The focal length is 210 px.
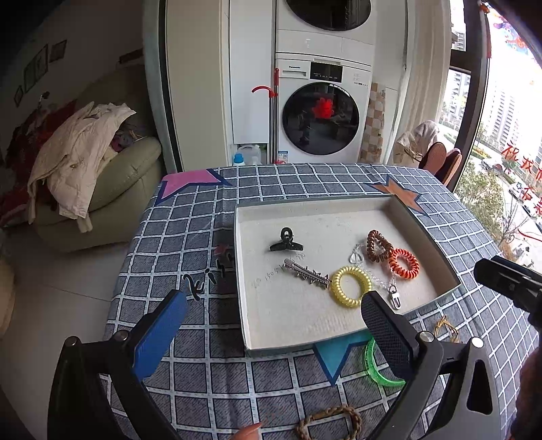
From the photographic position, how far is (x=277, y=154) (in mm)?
1232

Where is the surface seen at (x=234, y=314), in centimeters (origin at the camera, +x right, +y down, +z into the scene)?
(-4.3, 9.3, 22.0)

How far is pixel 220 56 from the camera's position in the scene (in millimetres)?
651

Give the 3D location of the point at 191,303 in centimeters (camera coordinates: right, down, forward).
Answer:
(-9.8, 8.6, 22.7)

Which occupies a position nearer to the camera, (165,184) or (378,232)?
(378,232)

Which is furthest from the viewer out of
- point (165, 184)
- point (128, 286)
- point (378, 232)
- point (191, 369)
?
point (165, 184)

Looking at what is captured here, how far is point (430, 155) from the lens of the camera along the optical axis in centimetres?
74.6

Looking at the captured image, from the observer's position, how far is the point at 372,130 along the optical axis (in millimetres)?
1229

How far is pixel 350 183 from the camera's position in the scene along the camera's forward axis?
42.6 centimetres

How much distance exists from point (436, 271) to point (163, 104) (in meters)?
1.17

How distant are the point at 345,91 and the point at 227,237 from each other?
1.21 meters

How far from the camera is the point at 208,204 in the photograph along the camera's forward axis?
367mm

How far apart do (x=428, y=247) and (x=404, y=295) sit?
0.10 meters

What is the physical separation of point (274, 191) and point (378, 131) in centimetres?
128.4

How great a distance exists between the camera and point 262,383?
0.17 m

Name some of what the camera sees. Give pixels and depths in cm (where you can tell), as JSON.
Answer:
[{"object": "washing machine", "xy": [322, 112], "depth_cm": 109.9}, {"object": "green bangle", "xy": [375, 373]}, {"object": "spiked silver clip", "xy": [307, 273], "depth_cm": 24.9}, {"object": "shallow white tray", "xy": [298, 325], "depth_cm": 21.0}, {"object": "brown braided bracelet", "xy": [330, 423]}]

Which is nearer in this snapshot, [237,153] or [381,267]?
[381,267]

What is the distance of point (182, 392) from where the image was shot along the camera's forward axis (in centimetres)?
15.1
